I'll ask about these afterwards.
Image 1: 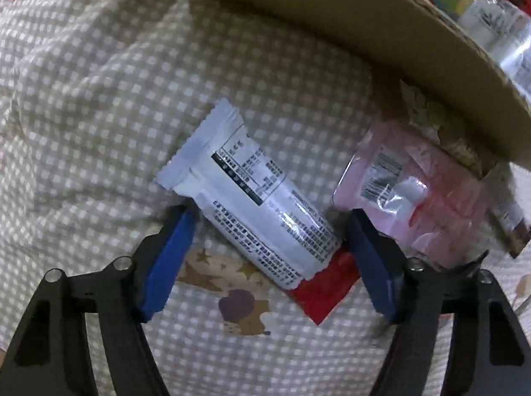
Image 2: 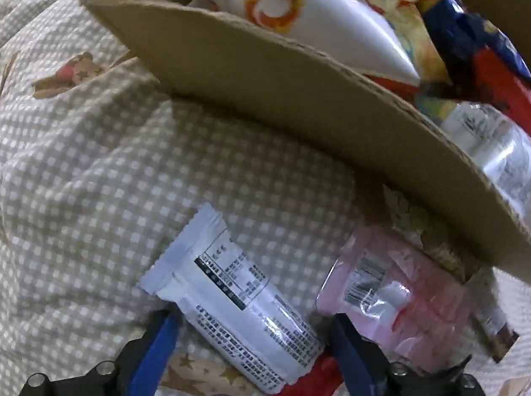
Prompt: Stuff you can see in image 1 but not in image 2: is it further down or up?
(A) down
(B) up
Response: (A)

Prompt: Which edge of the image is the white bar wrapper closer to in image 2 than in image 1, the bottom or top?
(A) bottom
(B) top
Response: (A)

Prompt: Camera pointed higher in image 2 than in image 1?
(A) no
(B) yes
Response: (B)

